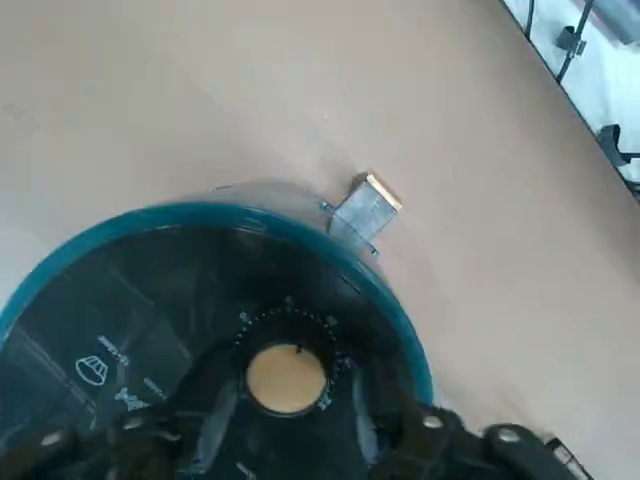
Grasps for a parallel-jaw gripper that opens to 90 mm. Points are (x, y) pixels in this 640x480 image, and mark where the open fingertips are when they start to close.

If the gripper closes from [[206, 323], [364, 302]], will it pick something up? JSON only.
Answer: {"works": false, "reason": "slips"}

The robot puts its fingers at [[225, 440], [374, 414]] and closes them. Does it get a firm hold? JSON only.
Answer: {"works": false, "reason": "misses"}

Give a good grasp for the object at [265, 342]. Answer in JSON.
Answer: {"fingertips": [[219, 347], [358, 364]]}

